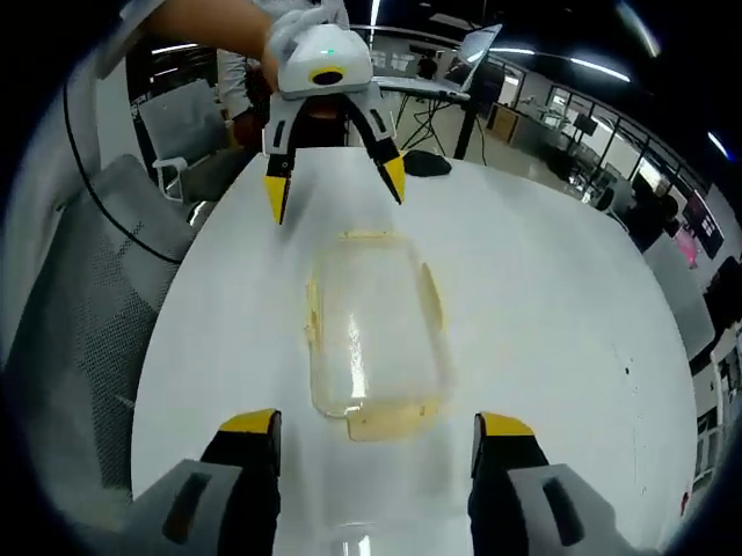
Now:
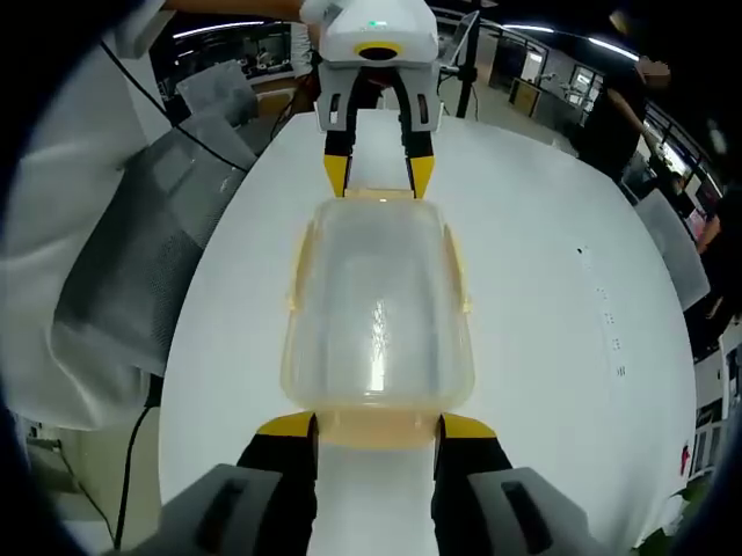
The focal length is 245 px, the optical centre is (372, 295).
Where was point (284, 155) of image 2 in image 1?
[226, 241]
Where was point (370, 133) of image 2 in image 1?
[360, 196]
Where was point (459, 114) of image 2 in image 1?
[458, 151]
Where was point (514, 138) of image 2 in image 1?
[536, 192]
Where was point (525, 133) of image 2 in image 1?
[506, 161]
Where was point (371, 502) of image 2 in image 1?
out of view
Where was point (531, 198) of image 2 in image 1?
[582, 305]
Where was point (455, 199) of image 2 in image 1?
[507, 346]
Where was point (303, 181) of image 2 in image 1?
[252, 313]
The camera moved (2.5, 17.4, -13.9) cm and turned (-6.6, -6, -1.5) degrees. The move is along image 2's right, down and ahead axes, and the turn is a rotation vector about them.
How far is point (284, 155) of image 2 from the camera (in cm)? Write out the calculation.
Same point in image 1: (226, 241)
Lens distortion: too large to triangulate
Depth by eye: about 39.8 cm
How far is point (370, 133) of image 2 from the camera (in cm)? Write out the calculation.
Same point in image 1: (360, 196)
Lens distortion: too large to triangulate
Depth by eye: about 44.1 cm
